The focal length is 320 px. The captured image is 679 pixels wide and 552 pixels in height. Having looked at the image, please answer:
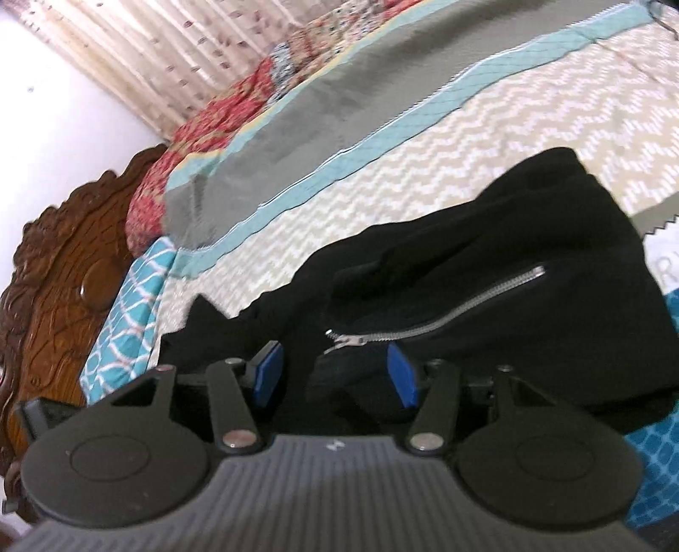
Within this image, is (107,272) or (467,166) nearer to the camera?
(467,166)

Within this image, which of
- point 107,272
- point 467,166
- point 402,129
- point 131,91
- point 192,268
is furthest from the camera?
point 131,91

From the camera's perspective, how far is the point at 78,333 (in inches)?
31.58

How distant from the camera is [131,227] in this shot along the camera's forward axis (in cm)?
90.4

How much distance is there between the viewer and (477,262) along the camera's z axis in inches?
6.44

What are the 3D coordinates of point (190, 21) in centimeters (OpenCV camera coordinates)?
(-61.1, -106.7, 89.8)

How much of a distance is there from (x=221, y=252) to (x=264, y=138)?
286mm

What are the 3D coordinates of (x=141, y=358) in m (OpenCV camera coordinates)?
(-0.473, 0.201, 0.647)

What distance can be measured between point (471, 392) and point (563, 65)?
1.320ft

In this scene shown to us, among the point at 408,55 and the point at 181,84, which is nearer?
the point at 408,55

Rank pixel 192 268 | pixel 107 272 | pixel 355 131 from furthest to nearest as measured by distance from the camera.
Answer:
pixel 107 272 > pixel 192 268 > pixel 355 131

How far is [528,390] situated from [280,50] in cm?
113.4

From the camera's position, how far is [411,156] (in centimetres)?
37.3

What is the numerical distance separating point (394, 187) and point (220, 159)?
2.141 ft

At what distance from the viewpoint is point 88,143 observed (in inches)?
40.50

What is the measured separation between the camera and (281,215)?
1.808ft

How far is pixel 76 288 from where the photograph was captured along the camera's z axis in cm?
82.9

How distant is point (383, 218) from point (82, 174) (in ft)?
4.545

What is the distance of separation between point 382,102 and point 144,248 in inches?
33.68

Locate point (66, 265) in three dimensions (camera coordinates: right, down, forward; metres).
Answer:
(-0.949, -0.037, 0.817)

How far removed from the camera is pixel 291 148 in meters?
0.652

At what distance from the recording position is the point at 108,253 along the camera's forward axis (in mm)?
953

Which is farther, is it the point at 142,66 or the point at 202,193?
the point at 142,66
